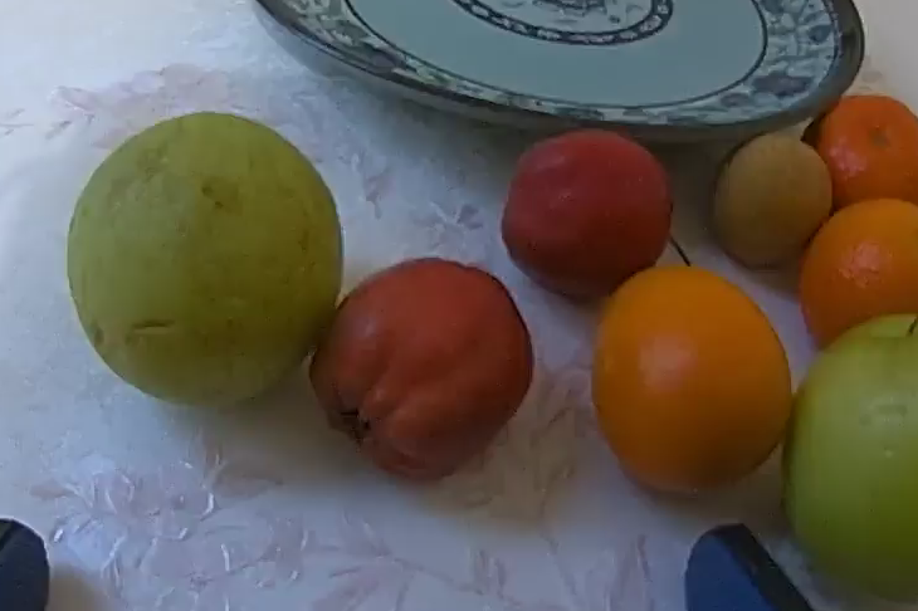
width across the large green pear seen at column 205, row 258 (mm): 41
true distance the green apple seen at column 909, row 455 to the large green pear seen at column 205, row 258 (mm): 99
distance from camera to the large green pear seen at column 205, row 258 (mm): 102
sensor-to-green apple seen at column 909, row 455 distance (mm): 84
